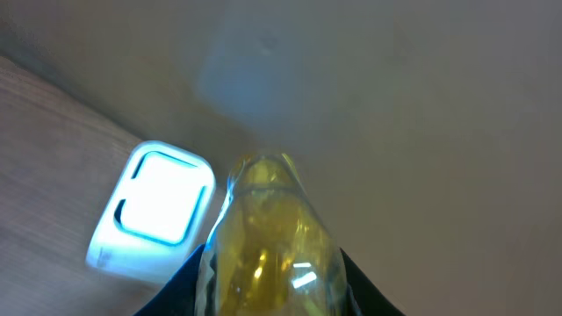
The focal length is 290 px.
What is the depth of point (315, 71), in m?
0.261
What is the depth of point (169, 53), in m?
0.297
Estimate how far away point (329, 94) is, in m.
0.272
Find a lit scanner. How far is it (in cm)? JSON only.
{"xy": [154, 215], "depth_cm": 28.1}
